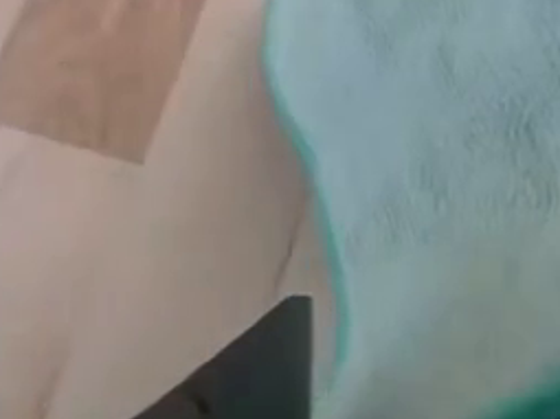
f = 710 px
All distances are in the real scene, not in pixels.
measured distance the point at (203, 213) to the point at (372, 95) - 6 centimeters
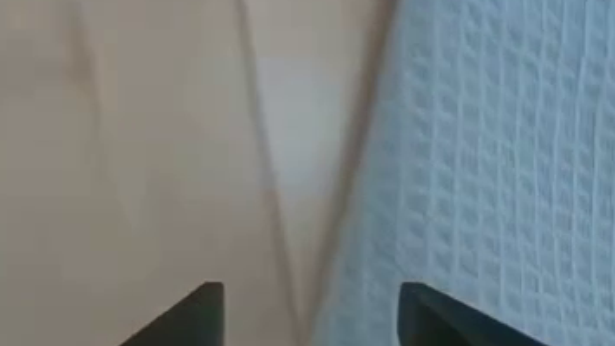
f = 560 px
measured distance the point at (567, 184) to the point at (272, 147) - 9 centimeters
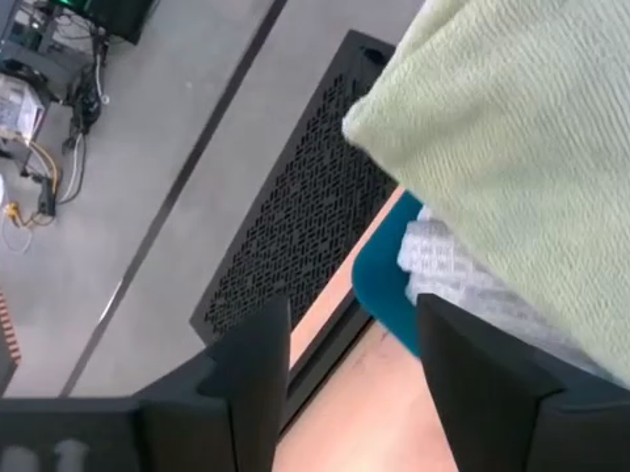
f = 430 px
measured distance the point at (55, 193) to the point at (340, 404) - 272 centimeters
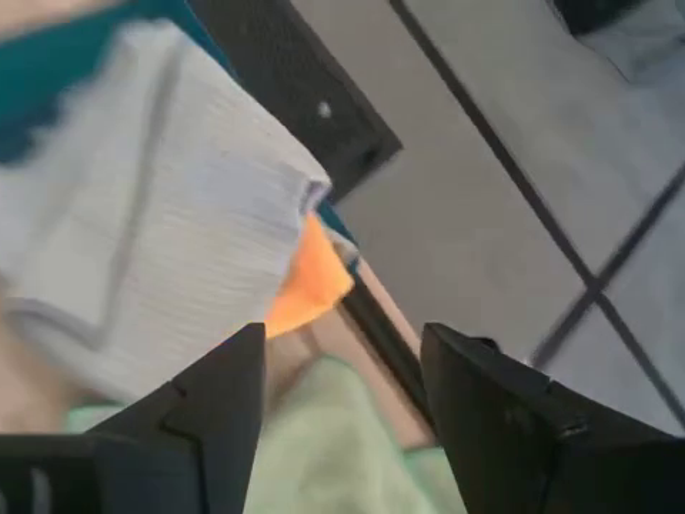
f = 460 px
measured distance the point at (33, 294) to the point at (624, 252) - 228 centimeters
